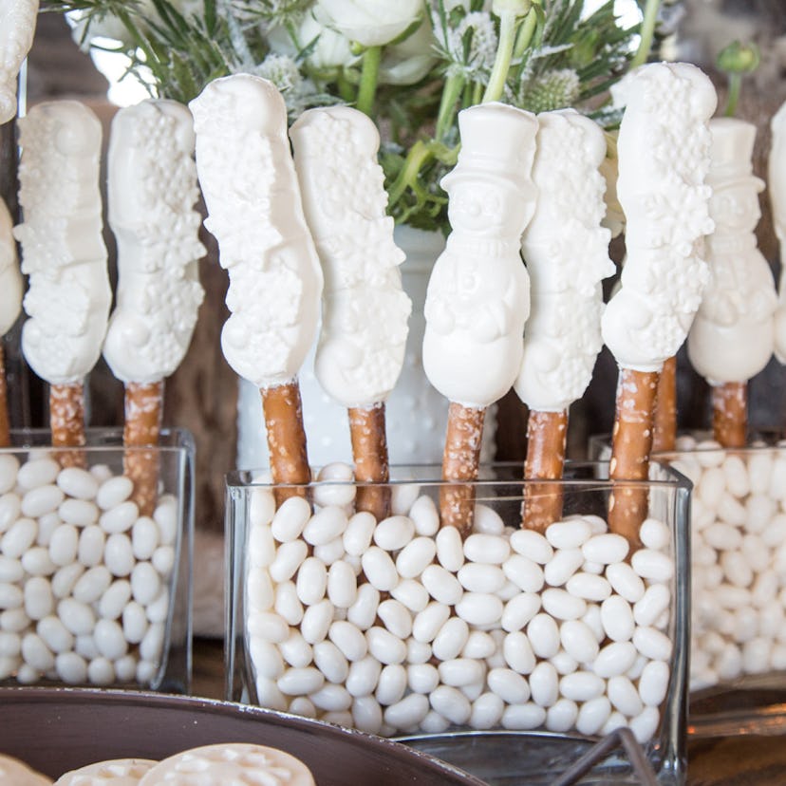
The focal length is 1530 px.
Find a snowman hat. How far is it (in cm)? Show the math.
Position in the image: (495, 145)
Opposite edges: (448, 190), (527, 112)
Size in pixels = √((527 - 448)² + (190 - 112)²) = 111 px
Actual size ≈ 3.5 cm
Distance from the camera = focal length · actual size / size in pixels = 1530 · 3.5 / 111 = 48.2 cm
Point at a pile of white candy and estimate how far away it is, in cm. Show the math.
Position in the image: (454, 617)
Opposite edges: (245, 598), (670, 644)
Size in pixels = √((670 - 245)² + (644 - 598)²) = 427 px
Actual size ≈ 14.0 cm
Distance from the camera = focal length · actual size / size in pixels = 1530 · 14.0 / 427 = 50.2 cm
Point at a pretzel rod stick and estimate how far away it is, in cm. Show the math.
Position in the image: (631, 450)
Opposite edges: (631, 545), (637, 372)
Size in pixels = √((637 - 631)² + (545 - 372)²) = 173 px
Actual size ≈ 5.9 cm
Distance from the camera = focal length · actual size / size in pixels = 1530 · 5.9 / 173 = 52.2 cm
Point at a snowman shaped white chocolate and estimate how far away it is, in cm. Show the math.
Position in the image: (483, 260)
Opposite edges: (466, 405), (500, 103)
Size in pixels = √((500 - 466)² + (405 - 103)²) = 304 px
Actual size ≈ 9.7 cm
Distance from the camera = focal length · actual size / size in pixels = 1530 · 9.7 / 304 = 48.8 cm
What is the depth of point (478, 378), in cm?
49.4
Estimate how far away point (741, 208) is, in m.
0.55
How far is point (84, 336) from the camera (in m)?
0.53
